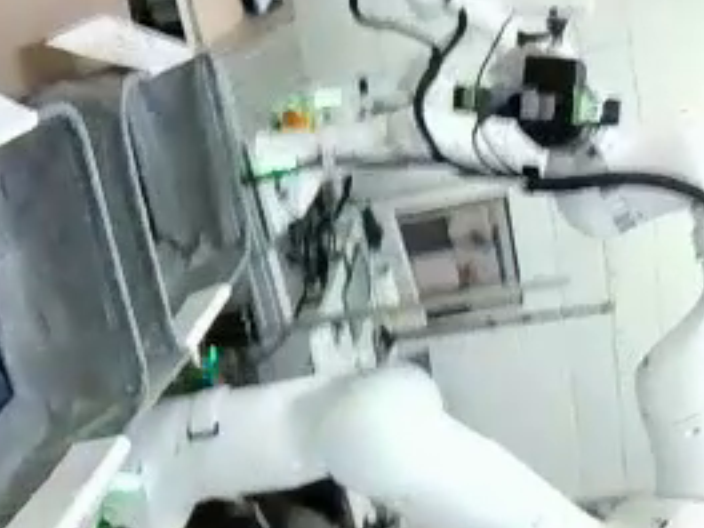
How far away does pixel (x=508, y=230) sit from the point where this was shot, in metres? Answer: 3.07 m.
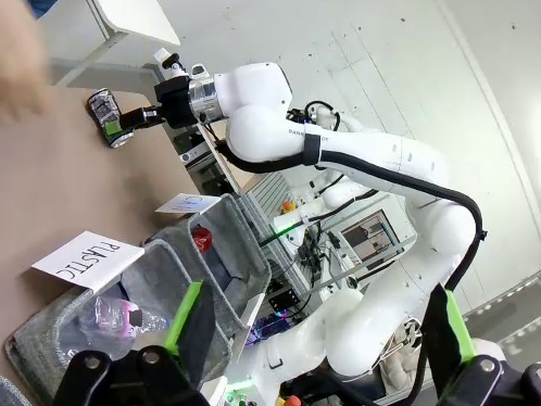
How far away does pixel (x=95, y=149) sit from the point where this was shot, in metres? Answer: 0.68 m.
